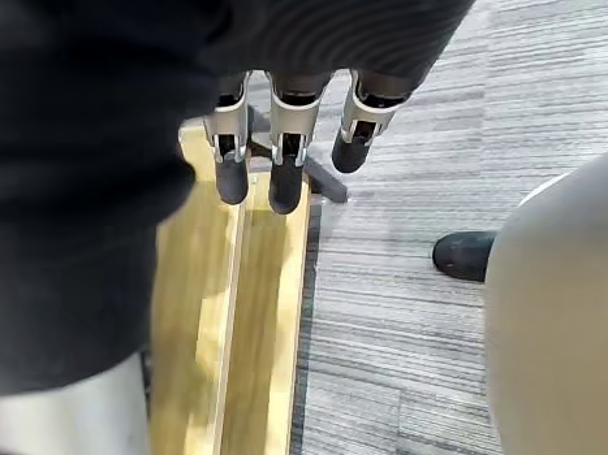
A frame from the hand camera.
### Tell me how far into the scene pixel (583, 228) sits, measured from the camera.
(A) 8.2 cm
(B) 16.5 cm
(B) 16.5 cm

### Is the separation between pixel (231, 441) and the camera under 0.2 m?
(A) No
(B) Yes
(A) No

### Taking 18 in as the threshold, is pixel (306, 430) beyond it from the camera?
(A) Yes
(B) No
(A) Yes

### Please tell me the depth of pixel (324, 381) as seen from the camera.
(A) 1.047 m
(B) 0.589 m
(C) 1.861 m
(B) 0.589 m

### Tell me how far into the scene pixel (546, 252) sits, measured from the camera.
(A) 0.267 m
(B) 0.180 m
(B) 0.180 m

